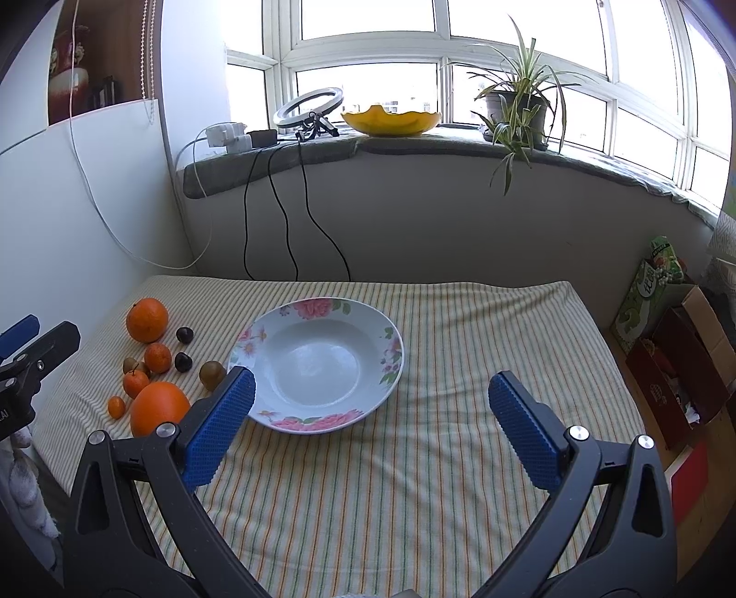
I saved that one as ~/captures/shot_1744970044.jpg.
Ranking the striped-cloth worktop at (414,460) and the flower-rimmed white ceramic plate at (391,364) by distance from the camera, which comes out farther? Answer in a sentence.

Looking at the striped-cloth worktop at (414,460) and the flower-rimmed white ceramic plate at (391,364), the one further back is the flower-rimmed white ceramic plate.

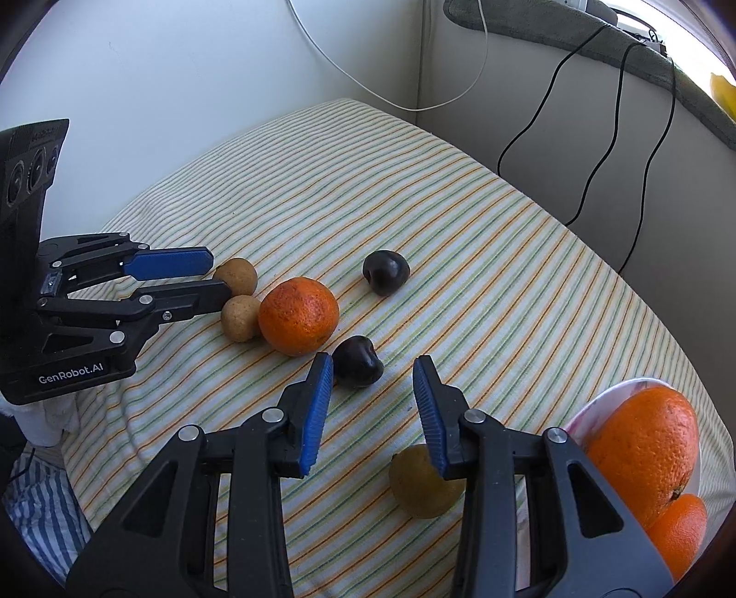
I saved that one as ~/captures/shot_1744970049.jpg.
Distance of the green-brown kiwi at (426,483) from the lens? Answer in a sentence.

The camera is separated from the green-brown kiwi at (426,483) by 0.09 metres.

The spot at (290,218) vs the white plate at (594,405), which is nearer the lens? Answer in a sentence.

Of the spot at (290,218) and the white plate at (594,405), the shallower in depth is the white plate at (594,405).

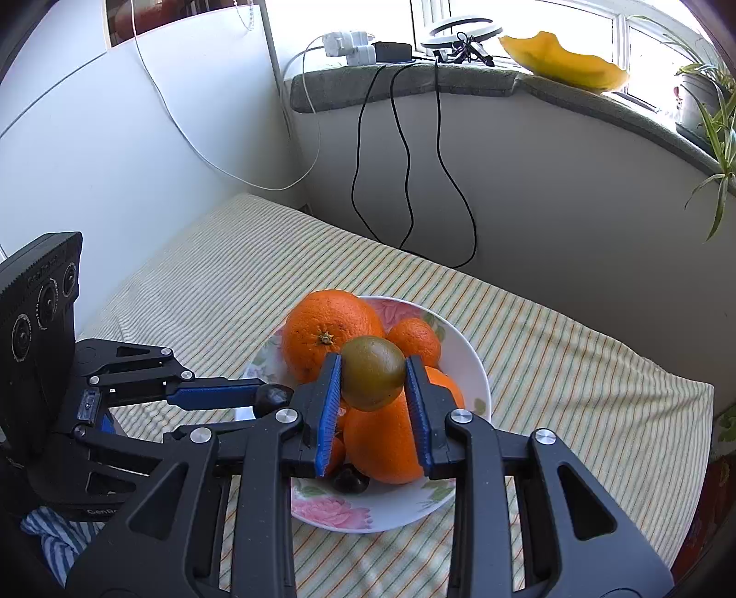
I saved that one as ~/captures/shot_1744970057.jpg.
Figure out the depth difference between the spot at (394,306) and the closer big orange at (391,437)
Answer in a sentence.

The spot at (394,306) sits deeper in the scene than the big orange at (391,437), by 0.10 metres.

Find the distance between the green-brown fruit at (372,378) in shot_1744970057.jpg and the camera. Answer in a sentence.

The camera is separated from the green-brown fruit at (372,378) in shot_1744970057.jpg by 0.11 metres.

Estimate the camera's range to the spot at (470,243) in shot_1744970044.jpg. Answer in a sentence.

The camera is separated from the spot at (470,243) in shot_1744970044.jpg by 0.53 metres.

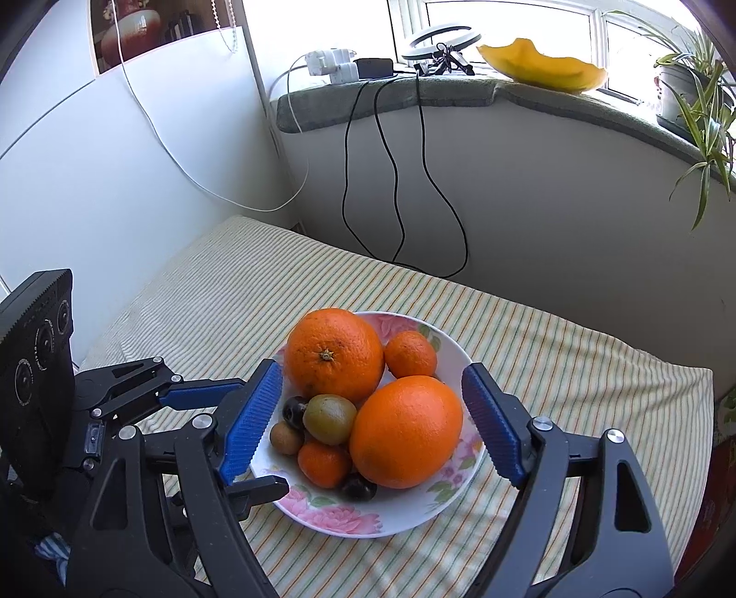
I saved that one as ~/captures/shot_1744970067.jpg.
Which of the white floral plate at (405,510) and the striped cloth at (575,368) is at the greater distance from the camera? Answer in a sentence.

Seen from the camera, of the white floral plate at (405,510) and the striped cloth at (575,368) the further one is the striped cloth.

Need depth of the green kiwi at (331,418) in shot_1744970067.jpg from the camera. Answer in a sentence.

The distance between the lens and the green kiwi at (331,418) in shot_1744970067.jpg is 0.15 metres.

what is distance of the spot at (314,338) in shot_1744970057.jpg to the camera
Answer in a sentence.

The camera sees the spot at (314,338) in shot_1744970057.jpg at a depth of 0.17 metres.

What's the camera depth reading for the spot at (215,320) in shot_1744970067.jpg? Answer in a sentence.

The distance from the camera to the spot at (215,320) in shot_1744970067.jpg comes out to 0.31 metres.

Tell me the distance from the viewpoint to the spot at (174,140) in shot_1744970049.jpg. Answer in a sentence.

The camera sees the spot at (174,140) in shot_1744970049.jpg at a depth of 0.22 metres.

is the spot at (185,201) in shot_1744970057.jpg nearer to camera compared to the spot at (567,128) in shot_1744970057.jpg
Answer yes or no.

no

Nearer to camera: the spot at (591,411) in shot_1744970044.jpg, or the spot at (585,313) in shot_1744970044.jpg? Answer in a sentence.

Measured from the camera, the closer of the spot at (591,411) in shot_1744970044.jpg and the spot at (585,313) in shot_1744970044.jpg is the spot at (591,411) in shot_1744970044.jpg.

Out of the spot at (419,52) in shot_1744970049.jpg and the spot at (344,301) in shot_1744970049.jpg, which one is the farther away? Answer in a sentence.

Between the spot at (344,301) in shot_1744970049.jpg and the spot at (419,52) in shot_1744970049.jpg, the one that lies farther from the camera is the spot at (419,52) in shot_1744970049.jpg.

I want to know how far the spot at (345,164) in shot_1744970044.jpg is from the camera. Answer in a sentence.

Measured from the camera, the spot at (345,164) in shot_1744970044.jpg is 0.47 metres away.

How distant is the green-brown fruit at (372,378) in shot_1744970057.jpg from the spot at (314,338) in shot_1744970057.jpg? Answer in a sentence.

The spot at (314,338) in shot_1744970057.jpg and the green-brown fruit at (372,378) in shot_1744970057.jpg are 0.07 metres apart.

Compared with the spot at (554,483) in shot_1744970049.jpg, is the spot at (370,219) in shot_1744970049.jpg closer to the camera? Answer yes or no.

no

